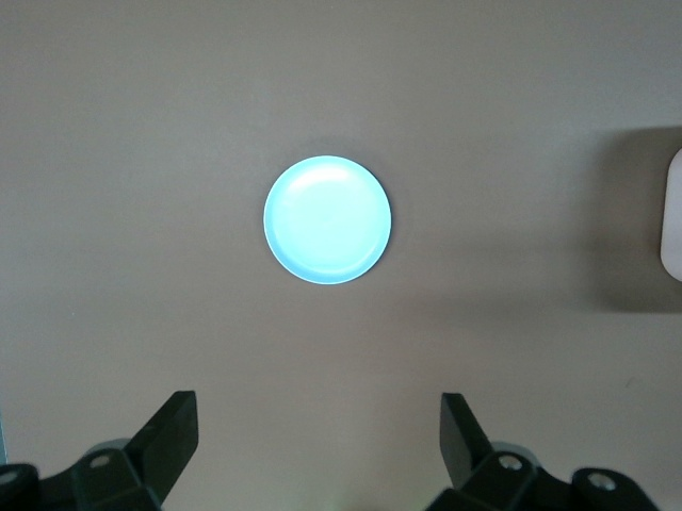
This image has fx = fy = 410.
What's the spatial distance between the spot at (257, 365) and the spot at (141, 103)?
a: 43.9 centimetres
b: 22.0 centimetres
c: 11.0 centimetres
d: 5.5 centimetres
a
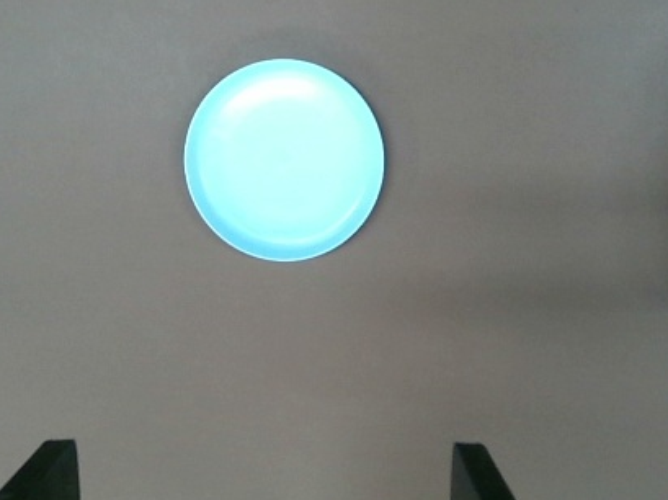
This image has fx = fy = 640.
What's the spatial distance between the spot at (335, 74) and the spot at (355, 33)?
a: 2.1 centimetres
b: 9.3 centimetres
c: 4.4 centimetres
c
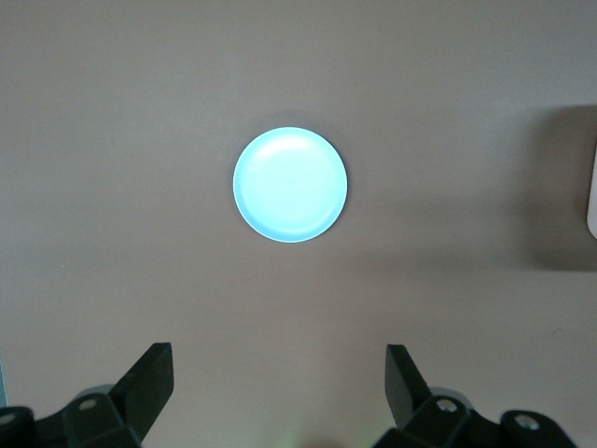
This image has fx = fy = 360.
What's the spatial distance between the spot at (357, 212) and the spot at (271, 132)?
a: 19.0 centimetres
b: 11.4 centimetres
a
